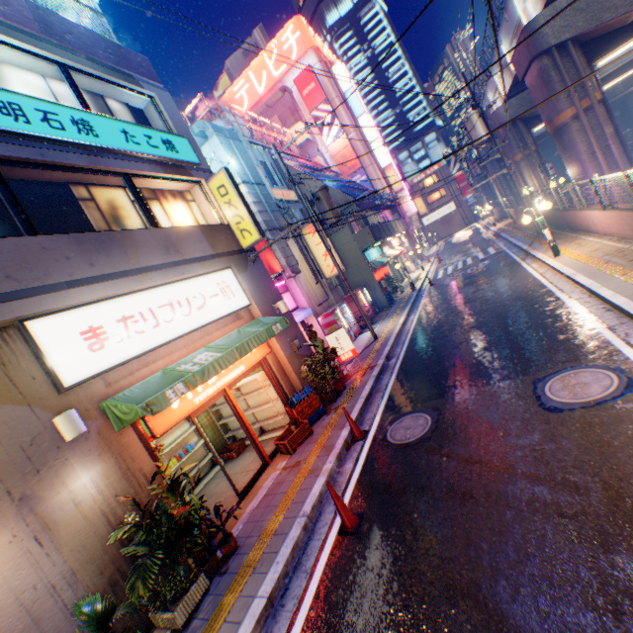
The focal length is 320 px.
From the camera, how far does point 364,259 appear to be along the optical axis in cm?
2138

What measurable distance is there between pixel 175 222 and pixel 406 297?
1564 cm

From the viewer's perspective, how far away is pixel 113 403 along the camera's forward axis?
5.51m

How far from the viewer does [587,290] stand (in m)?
8.59

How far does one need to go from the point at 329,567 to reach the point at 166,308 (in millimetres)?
6067

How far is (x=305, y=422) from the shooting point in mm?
8766

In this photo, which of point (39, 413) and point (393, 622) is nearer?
point (393, 622)

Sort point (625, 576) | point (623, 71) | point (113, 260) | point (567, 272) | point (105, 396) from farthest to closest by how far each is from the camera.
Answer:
point (623, 71) → point (567, 272) → point (113, 260) → point (105, 396) → point (625, 576)

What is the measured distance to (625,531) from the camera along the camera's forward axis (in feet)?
10.7

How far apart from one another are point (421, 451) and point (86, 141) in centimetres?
991

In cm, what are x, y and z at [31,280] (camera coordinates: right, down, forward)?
(-485, -61, 538)

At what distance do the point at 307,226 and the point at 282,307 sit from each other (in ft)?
29.6

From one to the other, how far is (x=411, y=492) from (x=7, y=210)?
9.07 meters

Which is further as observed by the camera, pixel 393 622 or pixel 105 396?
pixel 105 396

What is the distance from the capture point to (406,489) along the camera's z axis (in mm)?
5363

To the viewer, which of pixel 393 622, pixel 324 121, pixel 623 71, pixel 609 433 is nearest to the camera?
pixel 393 622

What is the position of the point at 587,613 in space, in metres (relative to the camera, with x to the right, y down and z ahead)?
(2.43, 2.67, 2.84)

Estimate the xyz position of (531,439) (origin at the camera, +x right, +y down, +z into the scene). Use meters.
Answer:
(3.39, 1.94, 4.98)

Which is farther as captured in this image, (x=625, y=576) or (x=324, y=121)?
(x=324, y=121)

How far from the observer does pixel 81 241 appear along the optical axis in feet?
20.8

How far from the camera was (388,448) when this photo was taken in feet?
22.1

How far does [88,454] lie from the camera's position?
17.4 ft

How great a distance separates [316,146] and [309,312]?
33.4m
